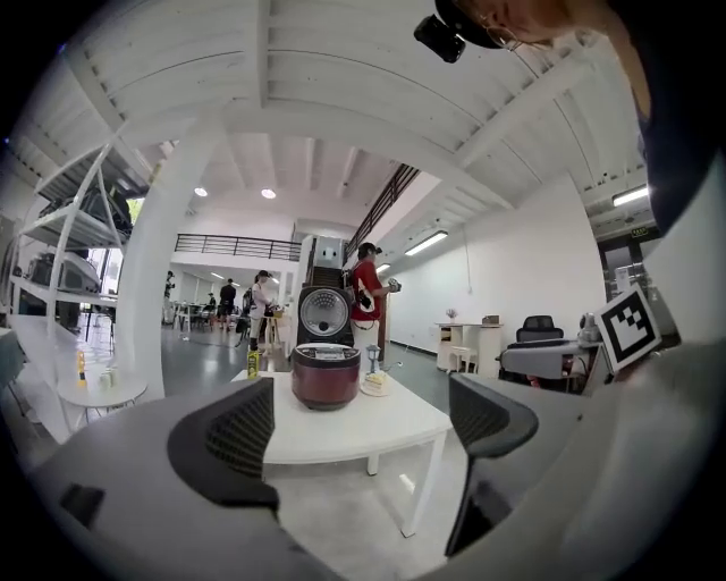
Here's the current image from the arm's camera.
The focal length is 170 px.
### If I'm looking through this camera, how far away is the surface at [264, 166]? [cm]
473cm

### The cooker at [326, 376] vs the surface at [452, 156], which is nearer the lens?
the cooker at [326, 376]

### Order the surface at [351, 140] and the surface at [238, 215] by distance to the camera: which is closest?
the surface at [351, 140]

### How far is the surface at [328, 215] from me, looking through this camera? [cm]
690cm

